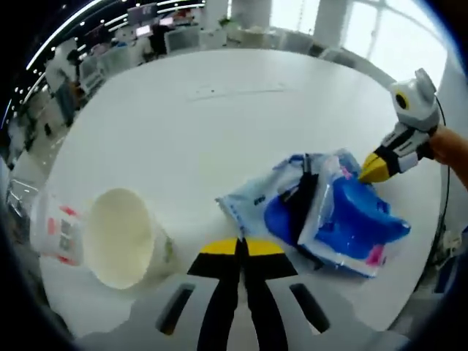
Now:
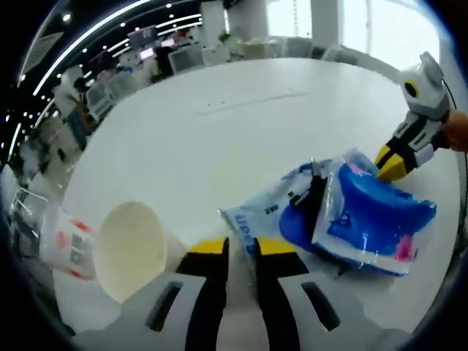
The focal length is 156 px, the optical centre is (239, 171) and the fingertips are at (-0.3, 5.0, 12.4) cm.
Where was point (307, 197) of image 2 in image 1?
[296, 194]
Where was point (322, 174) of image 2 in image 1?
[312, 170]
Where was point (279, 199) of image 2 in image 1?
[268, 190]
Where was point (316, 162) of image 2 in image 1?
[308, 157]
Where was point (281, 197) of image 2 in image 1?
[270, 188]
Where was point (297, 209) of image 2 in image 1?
[285, 205]
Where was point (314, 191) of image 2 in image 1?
[303, 189]
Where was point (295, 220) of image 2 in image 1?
[281, 215]
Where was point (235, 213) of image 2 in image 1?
[228, 202]
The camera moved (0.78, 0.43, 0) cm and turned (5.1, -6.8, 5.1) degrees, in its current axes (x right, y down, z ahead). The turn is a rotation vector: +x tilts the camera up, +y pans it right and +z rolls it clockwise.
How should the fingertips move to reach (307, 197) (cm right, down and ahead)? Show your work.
In image 1: (296, 194)
Lens distortion: too large to triangulate
Depth by eye: about 13.7 cm
Right of the camera: about 6.5 cm
Down from the camera: about 2.5 cm
Offset = (right, down, depth) - fingertips = (6.5, 2.5, 13.7) - (-0.3, 5.0, 12.4) = (6.8, -2.5, 1.3) cm
Would the fingertips close on that exact spot? no
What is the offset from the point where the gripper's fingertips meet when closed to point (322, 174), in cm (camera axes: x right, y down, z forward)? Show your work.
In image 1: (312, 170)
Lens distortion: too large to triangulate
Depth by eye: about 17.5 cm
Right of the camera: about 10.3 cm
Down from the camera: about 0.3 cm
Offset = (right, down, depth) - fingertips = (10.3, 0.3, 17.5) - (-0.3, 5.0, 12.4) = (10.6, -4.7, 5.1) cm
Would the fingertips close on that exact spot? no
